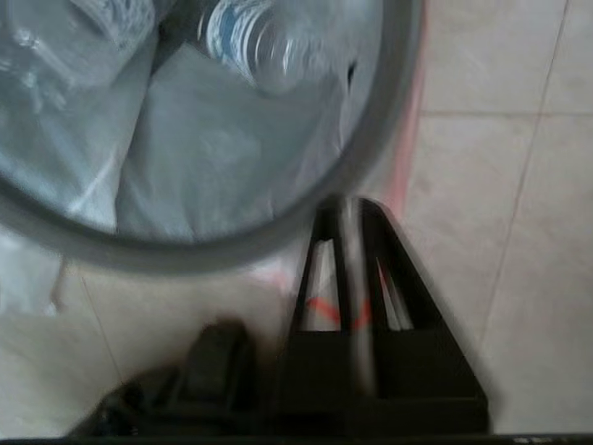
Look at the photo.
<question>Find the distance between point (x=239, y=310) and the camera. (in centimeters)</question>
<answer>Approximately 61.4 cm.</answer>
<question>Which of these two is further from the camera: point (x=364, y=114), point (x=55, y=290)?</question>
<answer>Point (x=55, y=290).</answer>
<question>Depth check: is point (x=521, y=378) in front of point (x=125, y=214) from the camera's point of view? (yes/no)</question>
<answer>No.</answer>
